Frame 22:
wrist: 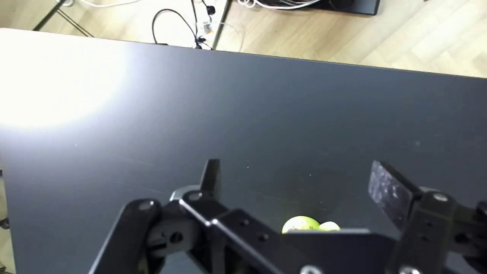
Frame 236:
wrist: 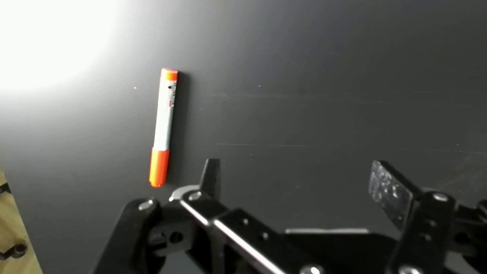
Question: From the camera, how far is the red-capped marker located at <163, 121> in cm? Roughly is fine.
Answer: roughly 32 centimeters

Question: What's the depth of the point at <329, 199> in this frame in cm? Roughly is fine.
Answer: roughly 34 centimeters

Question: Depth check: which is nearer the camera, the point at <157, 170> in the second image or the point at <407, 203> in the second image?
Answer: the point at <407, 203> in the second image

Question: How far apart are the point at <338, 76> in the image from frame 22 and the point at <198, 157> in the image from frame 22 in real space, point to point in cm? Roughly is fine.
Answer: roughly 30 centimeters

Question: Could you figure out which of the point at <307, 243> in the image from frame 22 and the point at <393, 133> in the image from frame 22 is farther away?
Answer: the point at <393, 133> in the image from frame 22

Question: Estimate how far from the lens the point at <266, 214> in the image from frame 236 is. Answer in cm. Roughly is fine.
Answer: roughly 36 centimeters

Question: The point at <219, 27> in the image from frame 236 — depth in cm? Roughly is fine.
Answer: roughly 29 centimeters

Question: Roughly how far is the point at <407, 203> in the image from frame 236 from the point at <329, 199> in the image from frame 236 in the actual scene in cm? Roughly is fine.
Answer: roughly 22 centimeters

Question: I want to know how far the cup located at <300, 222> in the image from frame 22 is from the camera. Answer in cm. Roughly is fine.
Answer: roughly 54 centimeters

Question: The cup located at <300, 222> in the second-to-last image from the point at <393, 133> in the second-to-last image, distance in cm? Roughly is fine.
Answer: roughly 24 centimeters

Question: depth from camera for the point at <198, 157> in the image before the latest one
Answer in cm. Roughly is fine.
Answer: roughly 56 centimeters

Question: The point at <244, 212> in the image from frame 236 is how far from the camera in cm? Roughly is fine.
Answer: roughly 10 centimeters

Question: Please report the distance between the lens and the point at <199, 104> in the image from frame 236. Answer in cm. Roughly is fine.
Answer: roughly 32 centimeters

